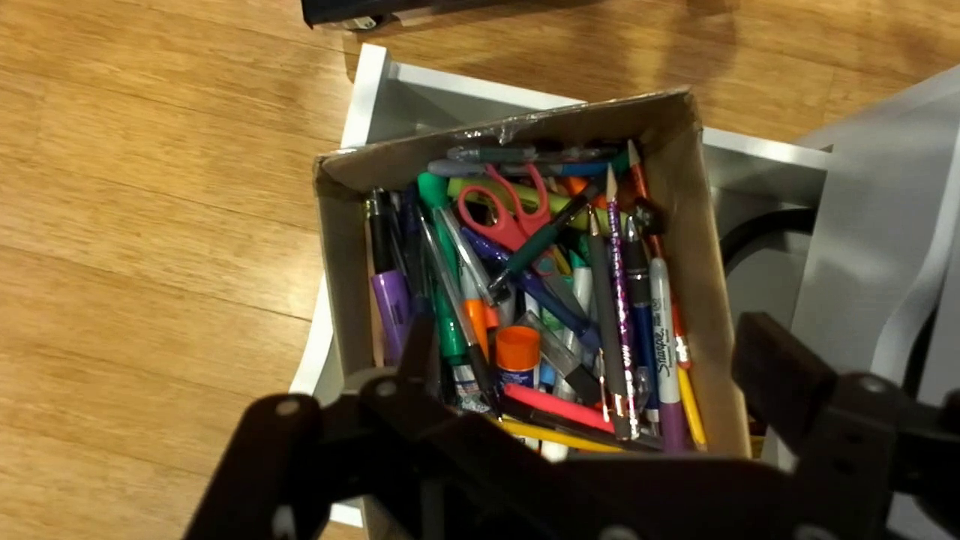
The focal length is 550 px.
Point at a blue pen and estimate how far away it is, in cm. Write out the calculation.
Position in the image: (634, 256)
Endpoints: (630, 215), (655, 427)
Size in the image = √((655 − 630)² + (427 − 215)²) = 213 px
Actual size ≈ 13.1 cm
Distance from the camera = focal length × actual size / size in the image = 550 × 13.1 / 213 = 33.8 cm
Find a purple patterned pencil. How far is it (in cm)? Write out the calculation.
Position in the image: (611, 177)
Endpoints: (608, 166), (634, 438)
Size in the image = √((634 − 608)² + (438 − 166)²) = 273 px
Actual size ≈ 16.2 cm
Distance from the camera = focal length × actual size / size in the image = 550 × 16.2 / 273 = 32.6 cm
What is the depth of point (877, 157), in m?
0.303
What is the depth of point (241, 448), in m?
0.096
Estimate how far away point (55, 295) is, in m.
0.875
